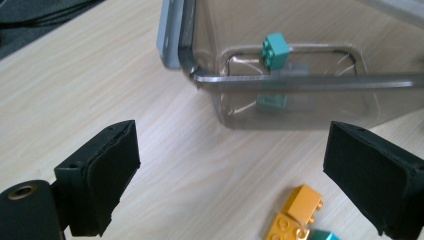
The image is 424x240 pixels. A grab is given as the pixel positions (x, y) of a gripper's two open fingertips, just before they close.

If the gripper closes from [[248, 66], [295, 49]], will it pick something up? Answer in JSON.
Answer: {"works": true}

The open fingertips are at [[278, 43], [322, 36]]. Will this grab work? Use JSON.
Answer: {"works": false, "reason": "finger_hits_object"}

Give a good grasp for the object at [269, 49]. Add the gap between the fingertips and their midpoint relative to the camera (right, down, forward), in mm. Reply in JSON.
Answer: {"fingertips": [[249, 60], [295, 54]], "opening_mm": 62, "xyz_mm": [82, -84, 292]}

